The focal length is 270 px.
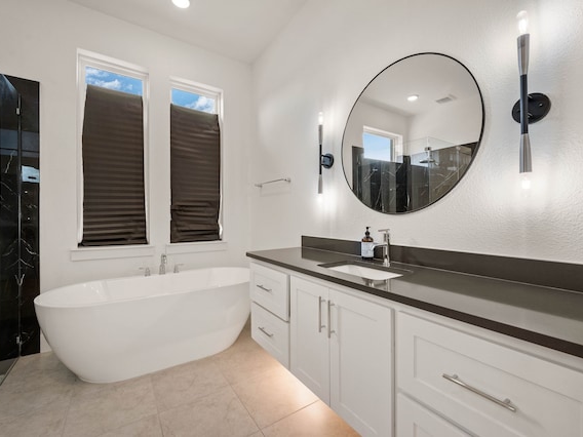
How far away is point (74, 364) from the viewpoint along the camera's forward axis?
1.78m

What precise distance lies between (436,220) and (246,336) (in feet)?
6.67

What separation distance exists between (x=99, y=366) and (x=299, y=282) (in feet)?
5.11

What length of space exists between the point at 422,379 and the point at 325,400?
59 centimetres

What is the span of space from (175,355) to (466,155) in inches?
91.9

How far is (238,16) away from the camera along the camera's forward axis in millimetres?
2492

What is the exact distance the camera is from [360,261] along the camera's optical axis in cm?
163

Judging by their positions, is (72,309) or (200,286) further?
(200,286)

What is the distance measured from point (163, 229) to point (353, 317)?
235cm

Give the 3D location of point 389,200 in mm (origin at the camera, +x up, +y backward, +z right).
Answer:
(109, -1624, 591)

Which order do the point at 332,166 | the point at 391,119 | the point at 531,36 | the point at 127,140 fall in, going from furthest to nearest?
the point at 127,140
the point at 332,166
the point at 391,119
the point at 531,36

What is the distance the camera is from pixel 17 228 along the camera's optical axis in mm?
2142

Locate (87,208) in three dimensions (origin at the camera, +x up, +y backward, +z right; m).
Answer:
(0.09, -2.45, -1.88)

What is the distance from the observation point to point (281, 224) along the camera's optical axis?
104 inches

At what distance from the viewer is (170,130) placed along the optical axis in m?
2.86

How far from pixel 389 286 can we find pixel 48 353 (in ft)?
9.42

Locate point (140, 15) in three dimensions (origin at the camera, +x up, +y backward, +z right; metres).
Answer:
(1.90, -2.50, -1.42)

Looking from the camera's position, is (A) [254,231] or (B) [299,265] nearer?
(B) [299,265]

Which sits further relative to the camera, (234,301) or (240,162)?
(240,162)

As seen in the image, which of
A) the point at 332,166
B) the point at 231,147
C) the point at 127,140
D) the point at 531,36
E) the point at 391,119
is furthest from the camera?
the point at 231,147

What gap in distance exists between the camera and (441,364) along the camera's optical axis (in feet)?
2.64

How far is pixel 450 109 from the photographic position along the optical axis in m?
1.34

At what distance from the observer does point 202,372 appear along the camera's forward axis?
6.59 ft
